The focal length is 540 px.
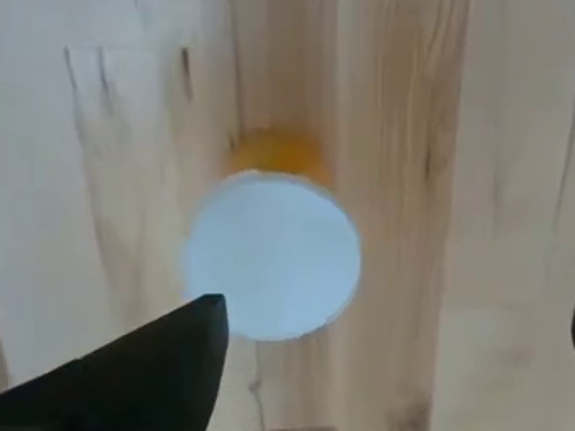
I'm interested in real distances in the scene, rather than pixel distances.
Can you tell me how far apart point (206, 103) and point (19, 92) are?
0.194 ft

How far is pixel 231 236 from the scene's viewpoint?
132 mm

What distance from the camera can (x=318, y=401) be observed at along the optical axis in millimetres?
233

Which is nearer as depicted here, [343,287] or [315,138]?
[343,287]

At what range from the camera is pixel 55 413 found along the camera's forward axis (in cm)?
6.5

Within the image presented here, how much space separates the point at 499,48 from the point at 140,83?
12.2 cm

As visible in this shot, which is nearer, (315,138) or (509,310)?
(315,138)

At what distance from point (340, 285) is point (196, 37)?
0.096 metres

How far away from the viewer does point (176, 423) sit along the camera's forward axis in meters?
0.086

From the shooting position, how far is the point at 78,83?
18.4cm

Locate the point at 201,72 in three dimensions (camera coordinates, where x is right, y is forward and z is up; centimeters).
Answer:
(-2.8, 18.2, 4.7)

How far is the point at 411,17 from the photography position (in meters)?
0.175

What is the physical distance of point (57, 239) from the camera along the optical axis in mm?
205

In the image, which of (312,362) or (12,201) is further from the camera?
(312,362)

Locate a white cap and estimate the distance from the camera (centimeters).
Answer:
(270, 254), 13.4 centimeters

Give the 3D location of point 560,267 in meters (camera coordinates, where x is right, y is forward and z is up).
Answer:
(0.113, 0.209, -0.022)

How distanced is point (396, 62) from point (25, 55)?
0.391 ft

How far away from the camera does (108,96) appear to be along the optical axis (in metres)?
0.186
